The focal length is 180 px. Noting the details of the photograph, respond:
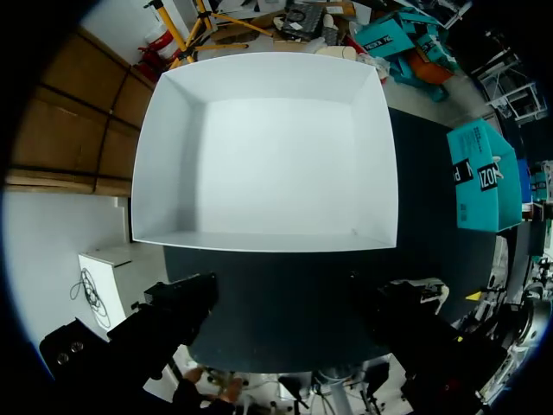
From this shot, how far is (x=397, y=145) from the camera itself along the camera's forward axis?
1.135 feet

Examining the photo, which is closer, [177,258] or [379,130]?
[379,130]

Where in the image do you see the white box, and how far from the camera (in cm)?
[267,146], 34.1 cm

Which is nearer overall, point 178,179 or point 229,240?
point 229,240

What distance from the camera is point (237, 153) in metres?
0.340

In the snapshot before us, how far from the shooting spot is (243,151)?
340mm

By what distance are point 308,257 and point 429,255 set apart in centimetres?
33.1

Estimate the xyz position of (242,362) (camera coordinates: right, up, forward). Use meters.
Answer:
(-0.111, -0.388, 0.350)

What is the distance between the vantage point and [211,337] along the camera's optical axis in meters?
0.348

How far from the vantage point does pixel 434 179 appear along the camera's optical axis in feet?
1.147

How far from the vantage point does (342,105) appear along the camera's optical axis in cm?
34.1

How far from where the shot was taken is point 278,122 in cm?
34.0

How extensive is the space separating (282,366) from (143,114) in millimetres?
1266

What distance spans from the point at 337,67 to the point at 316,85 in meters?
0.069

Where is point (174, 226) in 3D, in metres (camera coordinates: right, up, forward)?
(-0.226, -0.024, 0.326)

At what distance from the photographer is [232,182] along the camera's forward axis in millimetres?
341

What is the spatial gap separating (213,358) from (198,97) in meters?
0.646

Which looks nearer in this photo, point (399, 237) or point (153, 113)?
point (153, 113)
